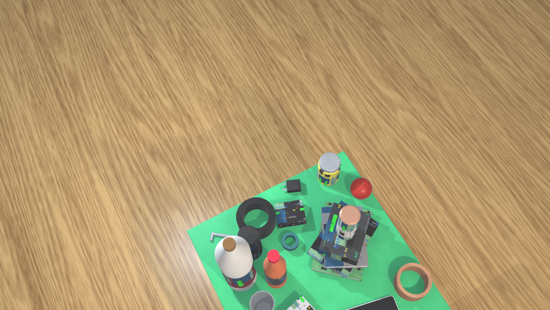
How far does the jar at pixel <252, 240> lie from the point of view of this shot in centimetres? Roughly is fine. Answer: About 134 centimetres from the camera.
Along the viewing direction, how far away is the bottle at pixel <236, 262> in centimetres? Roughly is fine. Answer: It's roughly 120 centimetres from the lens.
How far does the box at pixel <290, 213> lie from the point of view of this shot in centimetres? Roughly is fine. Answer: The camera is 149 centimetres from the box at pixel <290, 213>.
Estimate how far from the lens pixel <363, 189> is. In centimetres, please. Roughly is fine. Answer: That's 149 centimetres.
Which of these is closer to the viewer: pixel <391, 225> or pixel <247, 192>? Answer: Pixel <391, 225> is the nearer one.
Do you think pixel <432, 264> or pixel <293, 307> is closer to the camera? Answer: I'd say pixel <293, 307>.
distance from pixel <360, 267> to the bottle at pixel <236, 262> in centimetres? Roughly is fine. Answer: About 39 centimetres.
